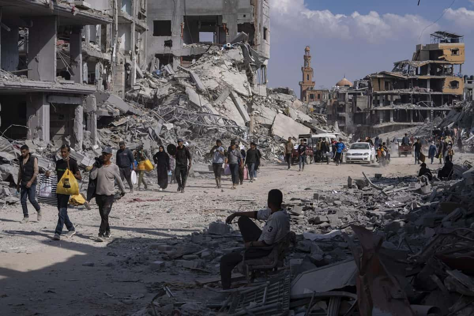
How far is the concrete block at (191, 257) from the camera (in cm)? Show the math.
Opposite edges: (182, 257), (198, 256)
Actual span ≈ 24.2 cm
Span in pixels = √((198 − 182)² + (257 − 256)²) = 16 px
Focal length ≈ 550 px
Distance = focal length × actual span ÷ span in pixels = 550 × 24.2 ÷ 16 = 831.9 cm
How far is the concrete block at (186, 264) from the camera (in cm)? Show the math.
Opposite edges: (175, 263), (199, 265)
Actual span ≈ 33.8 cm
Span in pixels = √((199 − 175)² + (265 − 263)²) = 24 px
Distance = focal length × actual span ÷ span in pixels = 550 × 33.8 ÷ 24 = 774.6 cm
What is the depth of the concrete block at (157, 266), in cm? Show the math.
Opposite edges: (149, 265), (164, 265)
Actual span ≈ 21.6 cm
Span in pixels = 164 − 149 = 15 px
Distance = focal length × actual span ÷ span in pixels = 550 × 21.6 ÷ 15 = 792.0 cm
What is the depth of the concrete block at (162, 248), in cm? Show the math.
Opposite edges: (149, 244), (171, 249)
Actual span ≈ 36.5 cm
Span in pixels = √((171 − 149)² + (249 − 244)²) = 23 px
Distance = focal length × actual span ÷ span in pixels = 550 × 36.5 ÷ 23 = 872.8 cm
